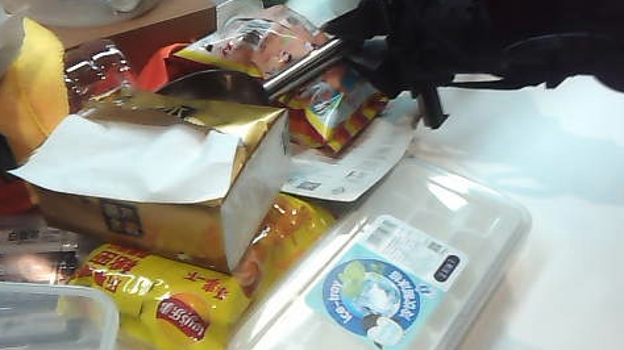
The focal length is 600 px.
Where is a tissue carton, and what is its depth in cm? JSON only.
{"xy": [166, 175], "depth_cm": 32.4}
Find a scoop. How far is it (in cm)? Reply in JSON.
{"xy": [233, 86], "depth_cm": 51.4}
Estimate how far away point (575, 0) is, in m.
0.343
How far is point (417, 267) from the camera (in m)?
0.404
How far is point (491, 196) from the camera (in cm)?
45.8
